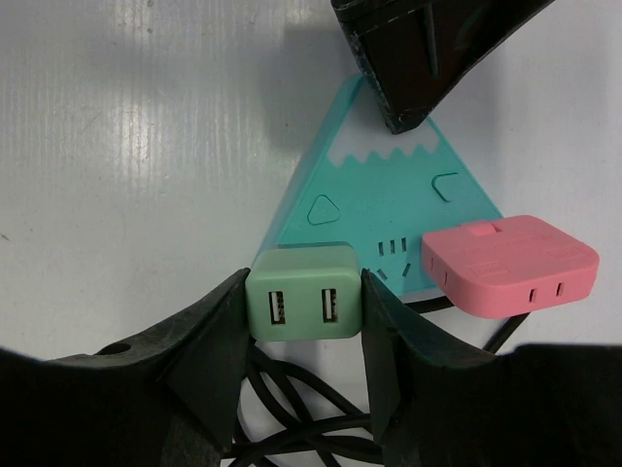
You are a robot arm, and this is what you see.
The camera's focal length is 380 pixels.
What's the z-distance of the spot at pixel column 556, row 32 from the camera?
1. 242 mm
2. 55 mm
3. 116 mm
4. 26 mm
1
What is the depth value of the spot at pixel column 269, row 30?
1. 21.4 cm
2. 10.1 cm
1
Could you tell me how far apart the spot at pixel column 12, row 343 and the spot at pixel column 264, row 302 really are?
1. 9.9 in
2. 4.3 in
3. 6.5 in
3
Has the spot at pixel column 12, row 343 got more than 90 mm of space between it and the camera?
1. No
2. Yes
2
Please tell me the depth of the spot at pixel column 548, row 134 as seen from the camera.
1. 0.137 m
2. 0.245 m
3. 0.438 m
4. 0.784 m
2
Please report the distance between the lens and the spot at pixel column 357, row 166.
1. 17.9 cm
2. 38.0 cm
1
